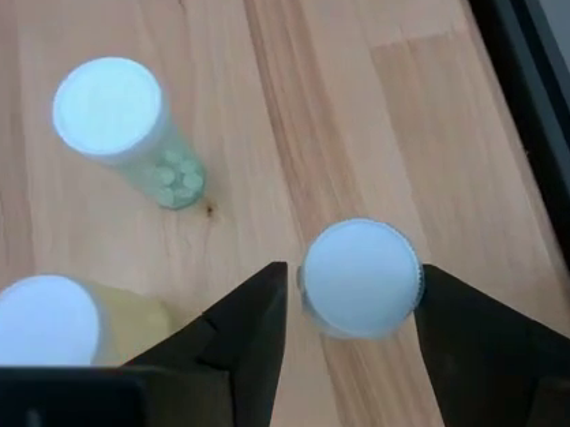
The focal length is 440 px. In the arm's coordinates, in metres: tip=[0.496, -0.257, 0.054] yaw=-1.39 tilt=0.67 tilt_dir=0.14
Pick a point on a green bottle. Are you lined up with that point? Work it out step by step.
Green bottle: pixel (124, 122)
Where the gripper would land if lowered straight down: (352, 287)
Gap right in the picture ≈ -0.057 m
Gap up in the picture ≈ 0.038 m
Picture right, in the arm's axes = (cos(yaw), sin(yaw)) = (cos(-1.39), sin(-1.39)) = (0.180, -0.984)
Picture up, in the arm's axes = (-sin(yaw), cos(yaw)) = (0.984, 0.180)
Move = gap right × picture right + gap up × picture up = -0.057 × (0.180, -0.984) + 0.038 × (0.984, 0.180) = (0.027, 0.063) m
Goal = tip + move = (0.496, -0.257) + (0.027, 0.063) = (0.523, -0.194) m
Length of the move = √(0.027² + 0.063²) = 0.069 m
Lined up (within 0.02 m)? 0.069 ≥ 0.02, so no
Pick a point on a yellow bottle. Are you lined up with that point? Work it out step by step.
Yellow bottle: pixel (56, 322)
Where the gripper would land if lowered straight down: (352, 287)
Gap right in the picture ≈ -0.067 m
Gap up in the picture ≈ -0.010 m
Picture right, in the arm's axes = (cos(yaw), sin(yaw)) = (cos(-1.39), sin(-1.39)) = (0.180, -0.984)
Picture up, in the arm's axes = (-sin(yaw), cos(yaw)) = (0.984, 0.180)
Move = gap right × picture right + gap up × picture up = -0.067 × (0.180, -0.984) + (-0.010) × (0.984, 0.180) = (-0.022, 0.064) m
Goal = tip + move = (0.496, -0.257) + (-0.022, 0.064) = (0.474, -0.193) m
Length of the move = √((-0.022)² + 0.064²) = 0.068 m
Lined up (within 0.02 m)? 0.068 ≥ 0.02, so no
